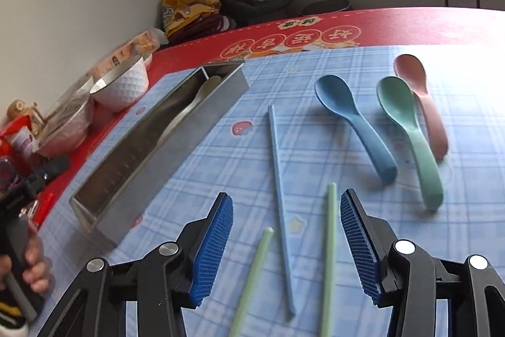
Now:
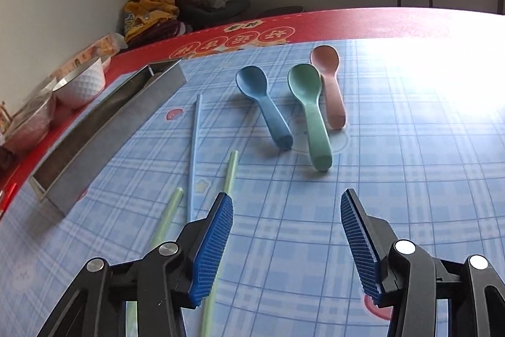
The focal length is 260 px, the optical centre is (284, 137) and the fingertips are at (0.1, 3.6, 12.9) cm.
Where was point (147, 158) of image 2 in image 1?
[217, 183]
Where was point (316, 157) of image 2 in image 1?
[428, 195]
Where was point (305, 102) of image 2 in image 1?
[405, 126]
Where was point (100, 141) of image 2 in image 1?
[156, 161]
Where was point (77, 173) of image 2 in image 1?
[130, 198]
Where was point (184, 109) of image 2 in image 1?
[253, 122]
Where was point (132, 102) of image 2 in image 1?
[191, 114]
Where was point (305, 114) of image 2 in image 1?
[408, 141]
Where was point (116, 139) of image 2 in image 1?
[174, 157]
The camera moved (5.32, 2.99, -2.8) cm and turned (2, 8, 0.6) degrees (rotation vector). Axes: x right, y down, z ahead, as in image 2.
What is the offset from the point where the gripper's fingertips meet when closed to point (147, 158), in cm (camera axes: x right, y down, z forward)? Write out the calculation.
In image 1: (217, 183)
Lens distortion: large, but it mostly cancels out here
With the camera's turn undone = (217, 183) rotated by (-2, -8, -0.6) degrees = (176, 196)
Shift in y = 196 - 158 = 38 px
Pixels from centre = 196 - 137 = 59 px
Depth = (focal length * move down - pixels from centre * move ahead) / shift = (260 * 2.99 - 59 * (-2.8)) / 38 = (777.4 - (-165.2)) / 38 = 942.6 / 38 = 24.8 cm
Right of the camera ≈ -14.5 cm
Down from the camera ≈ 2.2 cm
Offset = (right, down, depth) - fingertips = (-14.5, 2.2, 24.8) - (0.1, 3.6, 12.9) = (-14.6, -1.4, 11.9) cm
If I closed now, would that point be between the fingertips? no
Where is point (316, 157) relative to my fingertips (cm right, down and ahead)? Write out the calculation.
In image 1: (428, 195)
Lens distortion: too large to triangulate
Estimated depth ≈ 19.3 cm
Right of the camera = (x - centre x) * depth / focal length = (316 - 284) * 19.3 / 260 = 2.4 cm
Down from the camera = (y - centre y) * depth / focal length = (157 - 137) * 19.3 / 260 = 1.5 cm
Offset = (right, down, depth) - fingertips = (2.4, 1.5, 19.3) - (0.1, 3.6, 12.9) = (2.3, -2.1, 6.4) cm
If I closed now, would that point be between the fingertips? no
